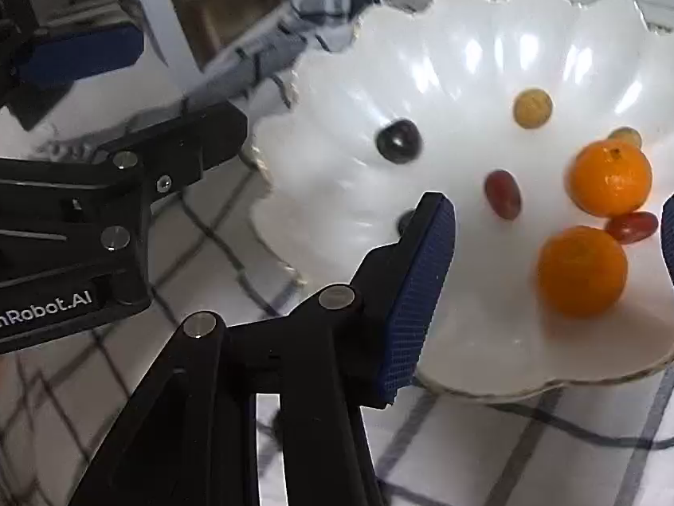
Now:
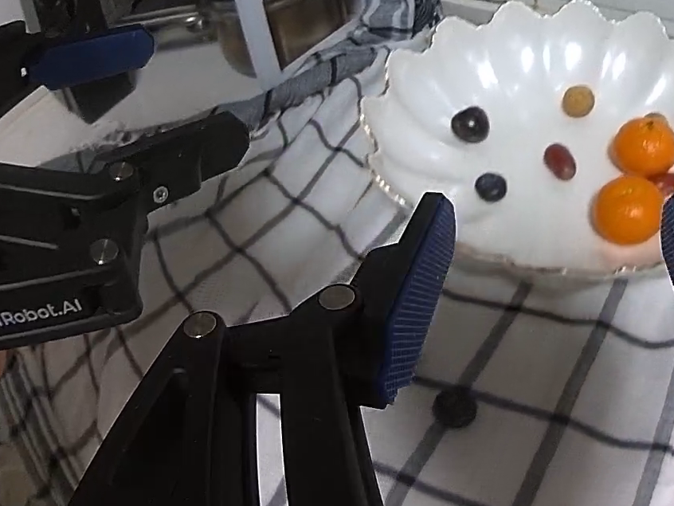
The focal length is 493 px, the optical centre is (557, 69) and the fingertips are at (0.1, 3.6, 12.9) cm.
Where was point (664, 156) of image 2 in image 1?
[631, 193]
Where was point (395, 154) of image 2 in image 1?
[296, 188]
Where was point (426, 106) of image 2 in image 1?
[345, 119]
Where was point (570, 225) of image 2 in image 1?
[510, 289]
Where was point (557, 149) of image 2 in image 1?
[500, 178]
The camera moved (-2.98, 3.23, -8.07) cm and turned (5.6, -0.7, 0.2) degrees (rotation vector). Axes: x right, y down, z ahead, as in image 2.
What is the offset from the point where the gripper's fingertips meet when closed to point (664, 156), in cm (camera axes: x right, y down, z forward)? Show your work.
In image 1: (631, 193)
Lens distortion: small
With the camera's turn undone = (631, 193) rotated by (-5.6, 0.7, -0.2) degrees = (640, 246)
Parallax in y = 246 − 156 = 90 px
Pixels from centre = 246 − 69 = 177 px
Depth = (focal length × move down − pixels from centre × move ahead) ÷ parallax = (493 × 3.23 − 177 × (-8.07)) ÷ 90 = (1592.39 − (-1428.39)) ÷ 90 = 3020.78 ÷ 90 = 33.6 cm
Right of the camera ≈ 7.4 cm
Down from the camera ≈ 6.1 cm
Offset = (right, down, depth) − fingertips = (7.4, 6.1, 33.6) − (0.1, 3.6, 12.9) = (7.3, 2.5, 20.7) cm
Between the fingers? no
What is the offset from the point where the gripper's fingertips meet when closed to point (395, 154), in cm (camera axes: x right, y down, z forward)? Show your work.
In image 1: (296, 188)
Lens distortion: too large to triangulate
Depth ≈ 30.7 cm
Right of the camera ≈ -10.6 cm
Down from the camera ≈ 5.5 cm
Offset = (right, down, depth) − fingertips = (-10.6, 5.5, 30.7) − (0.1, 3.6, 12.9) = (-10.7, 1.9, 17.8) cm
Between the fingers? no
